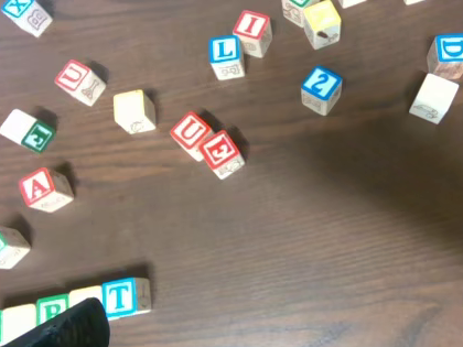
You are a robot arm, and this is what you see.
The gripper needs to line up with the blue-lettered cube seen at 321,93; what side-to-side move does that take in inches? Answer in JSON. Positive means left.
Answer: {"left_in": -1.4}
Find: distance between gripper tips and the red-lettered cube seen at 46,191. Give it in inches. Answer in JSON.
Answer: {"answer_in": 13.0}
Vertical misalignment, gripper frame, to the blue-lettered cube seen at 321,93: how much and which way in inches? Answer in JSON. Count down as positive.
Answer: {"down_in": -0.8}
